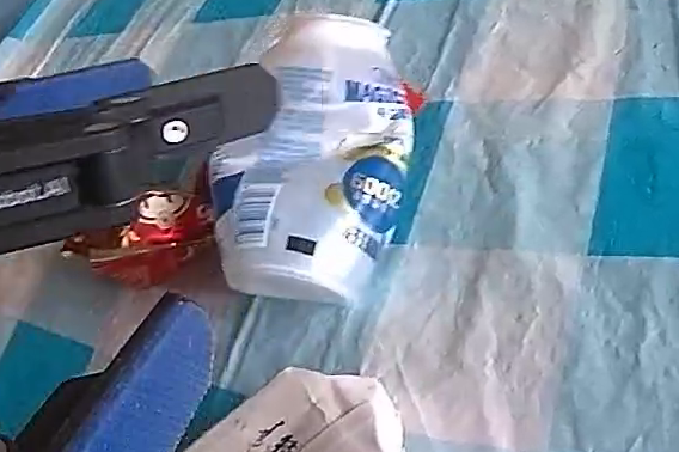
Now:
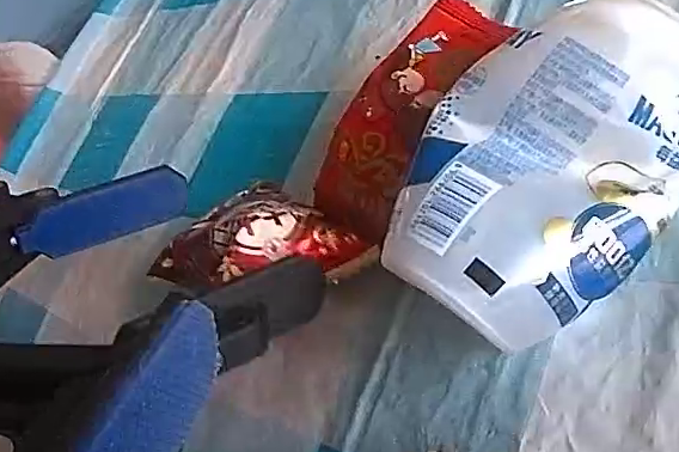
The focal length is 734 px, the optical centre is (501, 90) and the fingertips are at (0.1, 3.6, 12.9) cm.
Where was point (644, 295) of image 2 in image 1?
[460, 260]
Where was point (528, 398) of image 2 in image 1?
[367, 337]
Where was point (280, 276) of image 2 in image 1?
[166, 246]
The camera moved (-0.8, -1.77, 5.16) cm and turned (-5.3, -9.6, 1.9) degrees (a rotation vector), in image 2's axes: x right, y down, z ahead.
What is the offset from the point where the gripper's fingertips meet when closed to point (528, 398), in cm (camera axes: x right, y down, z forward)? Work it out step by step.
Match in image 1: (367, 337)
Lens distortion: large, but it has little effect on this depth
With the camera's turn undone = (367, 337) rotated by (5.3, 9.6, -1.9) degrees = (500, 262)
Disparity in y = 262 - 398 = -136 px
Pixels from centre = 262 - 90 = 172 px
Depth = (focal length * move down - pixels from centre * move ahead) / disparity = (734 * (-1.77) - 172 * 5.16) / (-136) = (-1299.18 - 887.52) / (-136) = -2186.7 / (-136) = 16.1 cm
Right of the camera ≈ 0.6 cm
Down from the camera ≈ 7.2 cm
From the fingertips = (right, down, depth) - fingertips = (0.6, 7.2, 16.1) - (0.1, 3.6, 12.9) = (0.5, 3.6, 3.2) cm
Between the fingers? no
